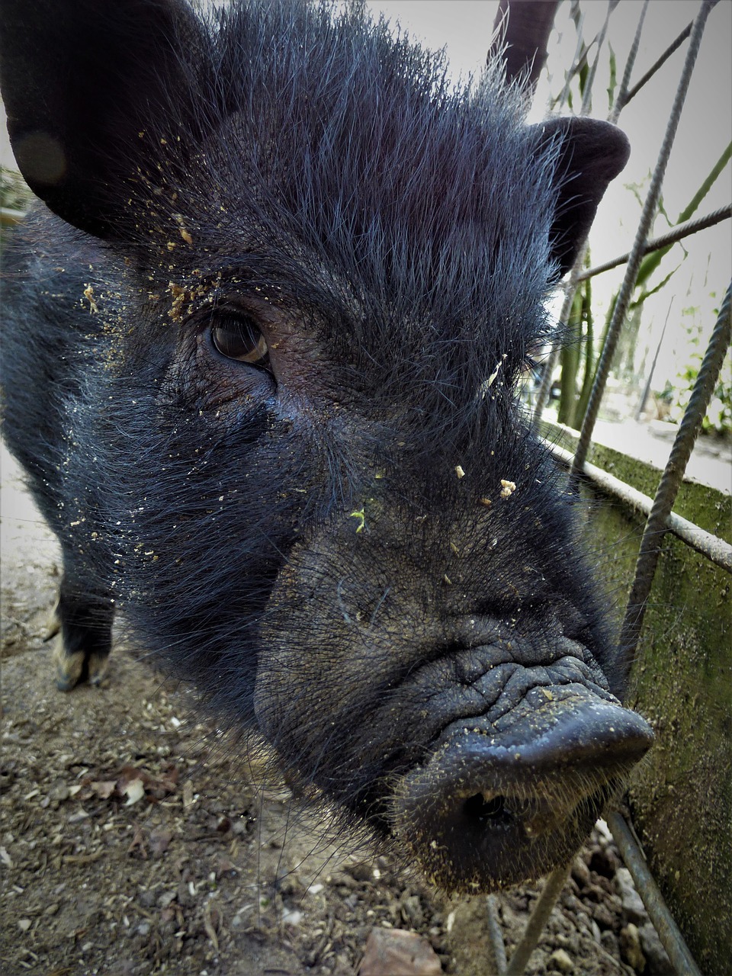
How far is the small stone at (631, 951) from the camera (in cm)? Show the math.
Edge pixels: (628, 923), (640, 973)
Real size ~ 2.8 cm
Apparent size = sqrt((640 - 628)**2 + (973 - 923)**2) = 51 px
Focal length ~ 660 px
Depth = focal length * real size / apparent size = 660 * 2.8 / 51 = 36.2 cm
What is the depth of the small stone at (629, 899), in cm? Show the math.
Edge pixels: (617, 869), (641, 924)
Real size ~ 3.6 cm
Apparent size = sqrt((641 - 617)**2 + (924 - 869)**2) = 60 px
Depth = focal length * real size / apparent size = 660 * 3.6 / 60 = 39.6 cm
